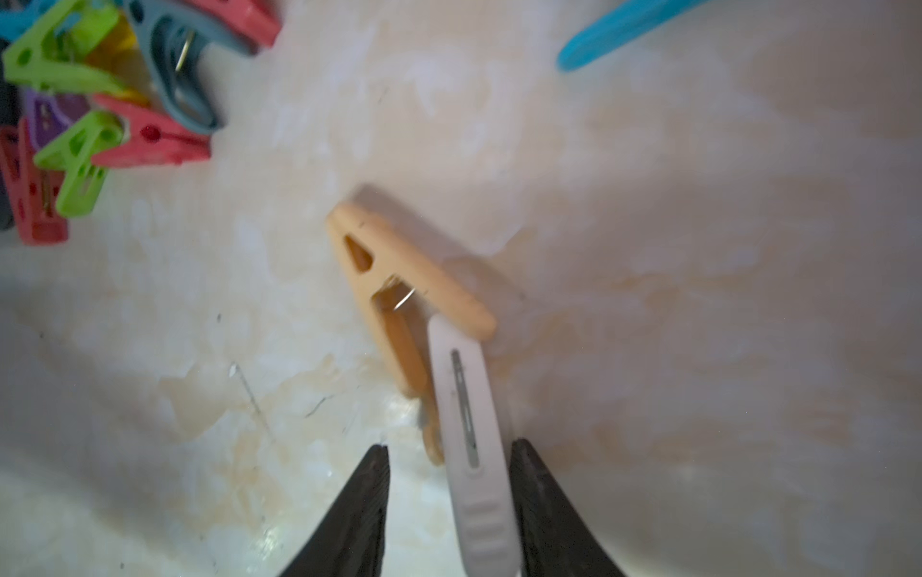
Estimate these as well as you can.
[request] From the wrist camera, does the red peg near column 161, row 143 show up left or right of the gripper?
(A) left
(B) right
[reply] A
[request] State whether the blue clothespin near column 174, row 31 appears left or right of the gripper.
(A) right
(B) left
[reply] B
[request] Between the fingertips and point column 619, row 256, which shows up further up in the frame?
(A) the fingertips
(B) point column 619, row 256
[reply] B
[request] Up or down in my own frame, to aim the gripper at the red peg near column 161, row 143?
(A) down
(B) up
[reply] B
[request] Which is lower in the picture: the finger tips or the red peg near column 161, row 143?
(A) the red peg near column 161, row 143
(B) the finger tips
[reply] B
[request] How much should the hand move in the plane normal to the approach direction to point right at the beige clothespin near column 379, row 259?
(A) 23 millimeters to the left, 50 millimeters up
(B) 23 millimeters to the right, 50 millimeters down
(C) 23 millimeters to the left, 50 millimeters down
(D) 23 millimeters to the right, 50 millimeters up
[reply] A
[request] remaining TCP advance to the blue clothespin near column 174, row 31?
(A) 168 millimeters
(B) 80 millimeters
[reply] B
